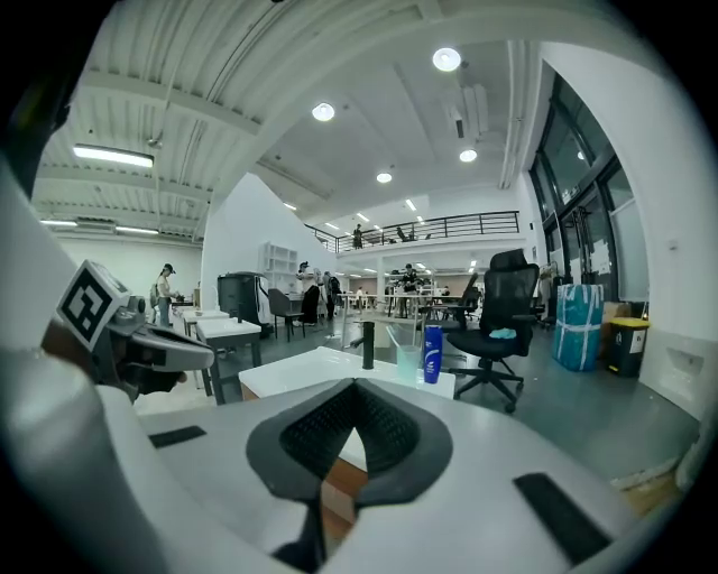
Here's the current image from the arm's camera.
The estimated depth of point column 461, row 170 from the camera is 4.42 metres.
Subtracting the depth of point column 231, row 371 from that of point column 484, row 224 gives 3.45 metres.
The scene depth at point column 403, row 181 is 5.40 metres.
The distance of point column 286, row 315 from point column 444, row 232 is about 5.46 metres.
Point column 444, row 232 lies at roughly 5.22 metres from the camera.
